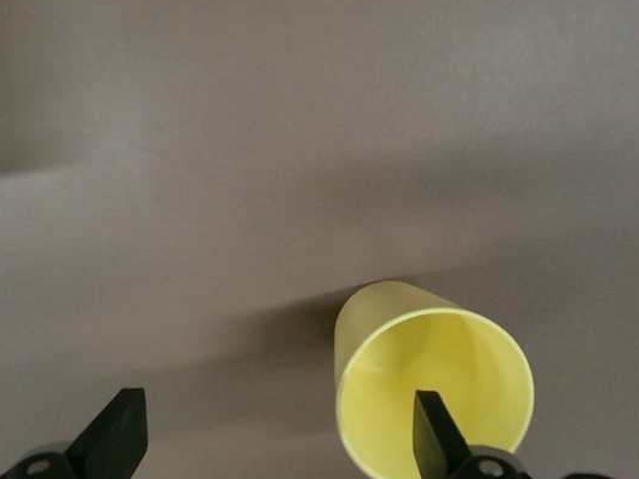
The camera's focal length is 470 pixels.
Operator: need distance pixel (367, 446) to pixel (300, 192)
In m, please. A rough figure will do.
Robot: Around 0.12 m
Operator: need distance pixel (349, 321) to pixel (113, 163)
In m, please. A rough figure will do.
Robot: Around 0.14 m
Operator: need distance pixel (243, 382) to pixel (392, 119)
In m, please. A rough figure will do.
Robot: Around 0.16 m
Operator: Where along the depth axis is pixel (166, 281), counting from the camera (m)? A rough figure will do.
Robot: Around 0.24 m
